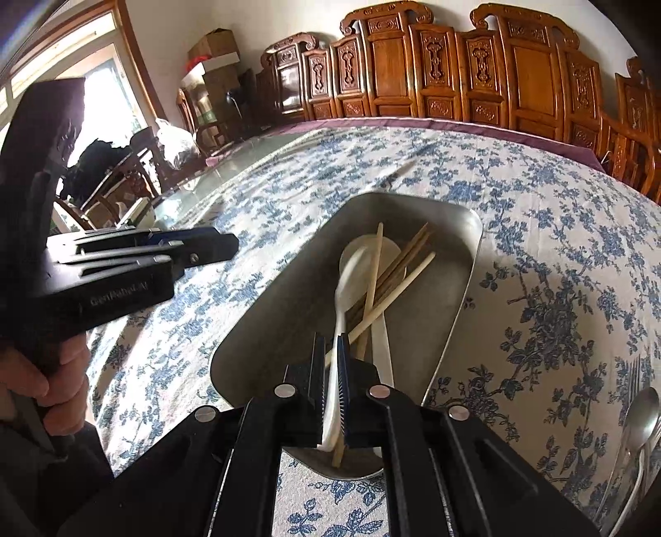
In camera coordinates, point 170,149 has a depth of 1378 mm.
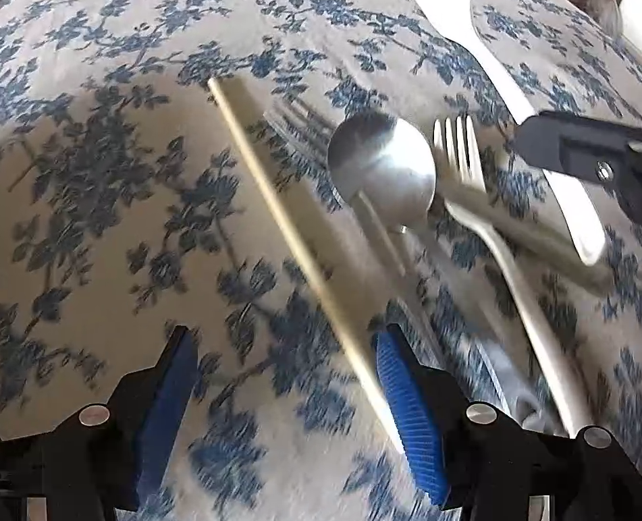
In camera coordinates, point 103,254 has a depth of 150 mm.
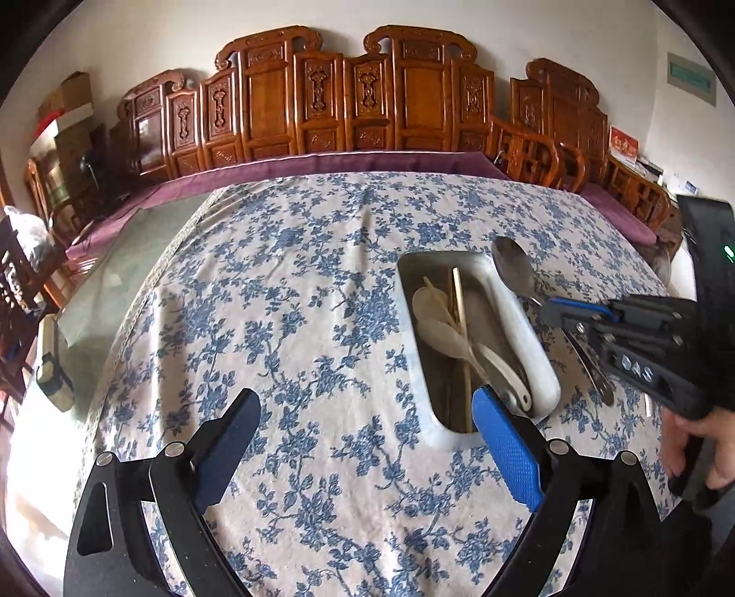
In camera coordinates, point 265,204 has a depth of 523 mm.
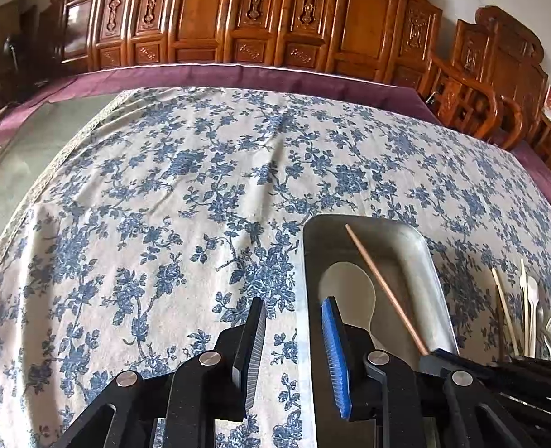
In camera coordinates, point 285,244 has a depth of 287 mm.
